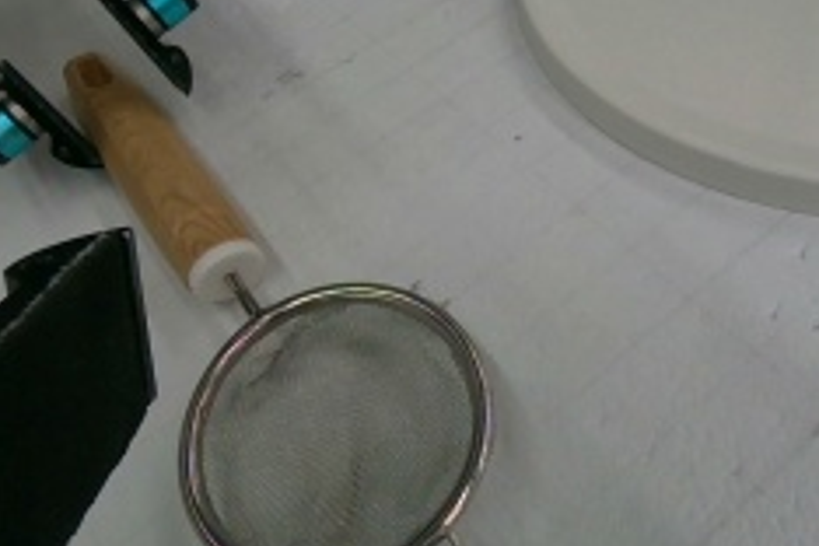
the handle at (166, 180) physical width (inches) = 1
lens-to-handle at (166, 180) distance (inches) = 8
